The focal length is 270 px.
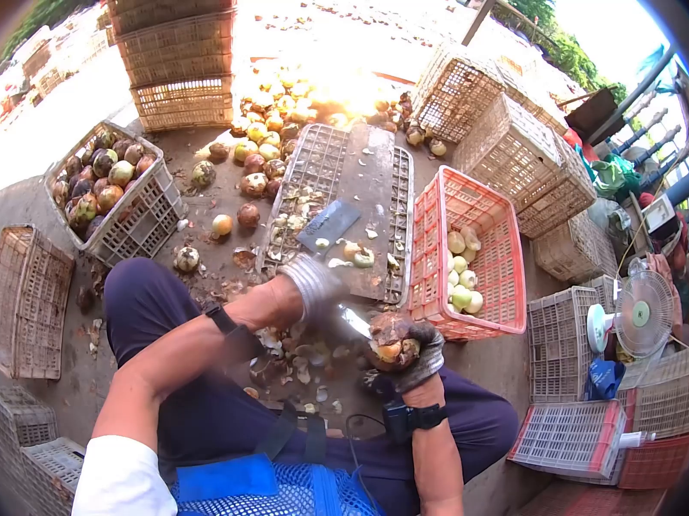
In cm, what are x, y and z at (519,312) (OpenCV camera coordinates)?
(54.1, 16.0, 67.7)

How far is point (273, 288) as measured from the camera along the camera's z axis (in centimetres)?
35.8

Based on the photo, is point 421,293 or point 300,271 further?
point 421,293

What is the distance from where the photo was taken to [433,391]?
344mm

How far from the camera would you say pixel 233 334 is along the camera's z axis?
304 mm

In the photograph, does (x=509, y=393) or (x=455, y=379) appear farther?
(x=509, y=393)

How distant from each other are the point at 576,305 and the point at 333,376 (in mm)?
991

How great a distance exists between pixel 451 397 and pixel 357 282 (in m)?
0.298

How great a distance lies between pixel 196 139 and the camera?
2.985 feet

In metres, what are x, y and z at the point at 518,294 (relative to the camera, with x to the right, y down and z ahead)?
(0.563, 0.108, 0.717)

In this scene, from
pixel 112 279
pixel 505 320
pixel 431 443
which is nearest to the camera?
pixel 112 279

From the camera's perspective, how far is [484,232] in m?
0.951

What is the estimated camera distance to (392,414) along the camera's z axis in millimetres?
335

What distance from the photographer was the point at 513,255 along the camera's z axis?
2.559 feet

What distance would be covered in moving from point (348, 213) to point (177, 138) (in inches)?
34.57

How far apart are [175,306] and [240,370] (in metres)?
0.435

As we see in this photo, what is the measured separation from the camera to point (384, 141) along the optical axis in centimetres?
71.3

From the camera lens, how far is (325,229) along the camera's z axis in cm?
56.8

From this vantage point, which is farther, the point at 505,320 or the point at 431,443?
the point at 505,320

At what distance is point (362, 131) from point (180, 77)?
0.724 meters

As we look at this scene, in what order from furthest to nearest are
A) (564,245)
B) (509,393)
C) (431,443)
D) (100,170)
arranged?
(564,245) → (509,393) → (100,170) → (431,443)

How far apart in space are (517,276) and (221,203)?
40.05 inches

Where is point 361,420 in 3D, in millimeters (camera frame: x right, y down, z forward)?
(55, 490, 691)
